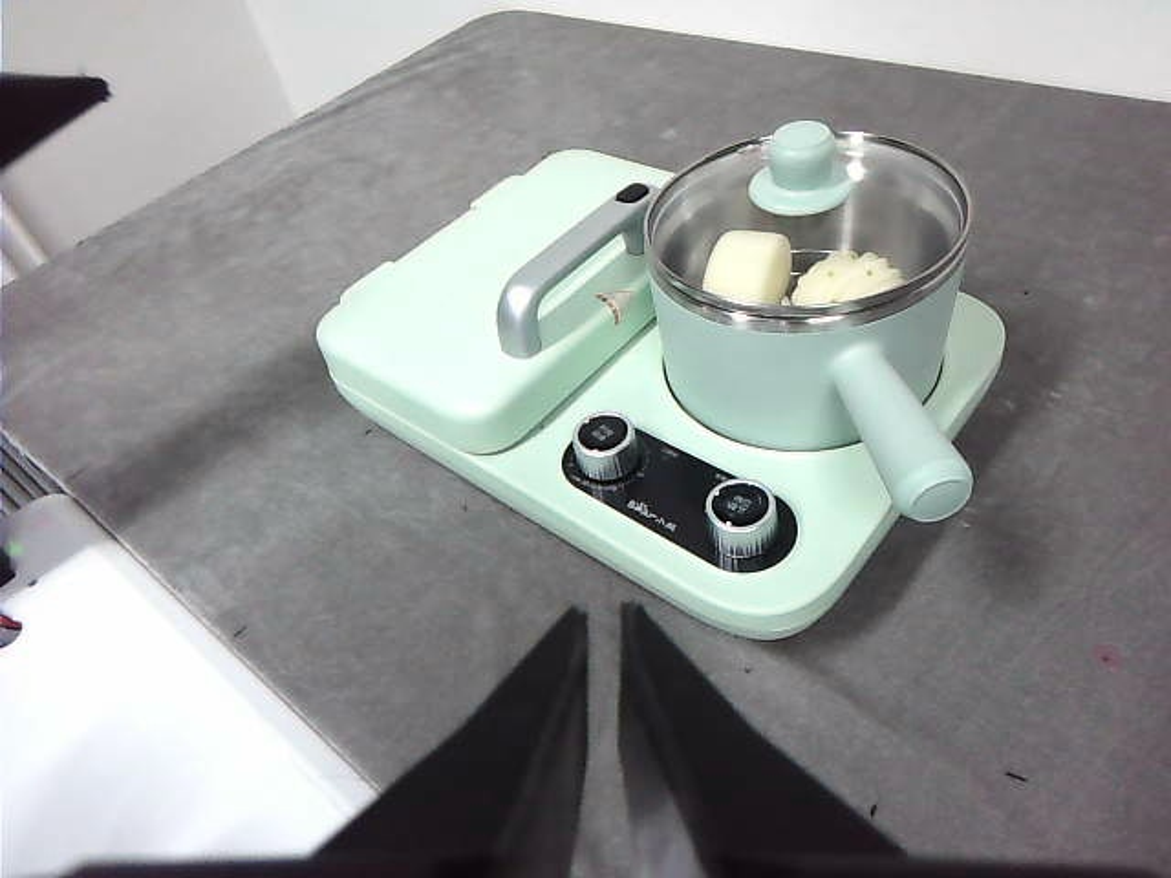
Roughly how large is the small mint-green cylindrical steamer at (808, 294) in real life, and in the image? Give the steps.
Physical span ≈ 15.5 cm
Opposite edges: (807, 121), (809, 448)
Apparent span = √((809 - 807)² + (448 - 121)²) = 327 px
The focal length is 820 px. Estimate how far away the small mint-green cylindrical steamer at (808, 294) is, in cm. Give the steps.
Depth = focal length · physical span / apparent span = 820 · 15.5 / 327 = 38.9 cm
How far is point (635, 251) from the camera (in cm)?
49.1
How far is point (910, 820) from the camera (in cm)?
34.7
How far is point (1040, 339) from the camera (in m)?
0.524
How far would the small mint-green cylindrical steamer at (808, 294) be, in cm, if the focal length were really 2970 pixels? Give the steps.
Depth = focal length · physical span / apparent span = 2970 · 15.5 / 327 = 140.8 cm
